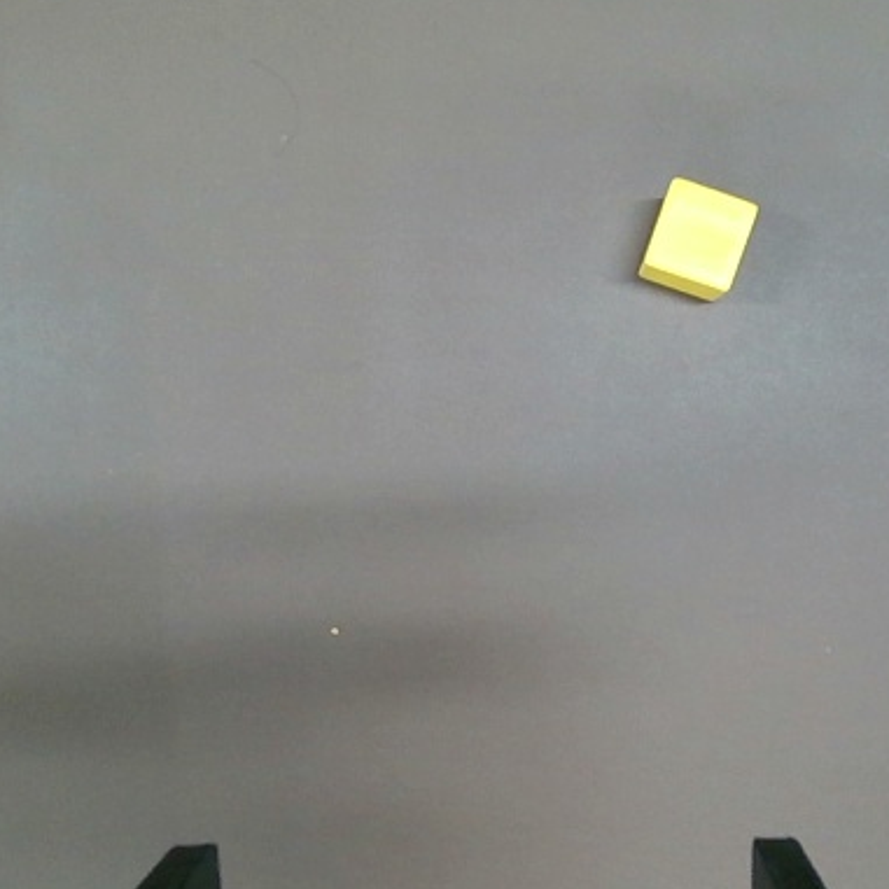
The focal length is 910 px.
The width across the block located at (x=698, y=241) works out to 53 mm.
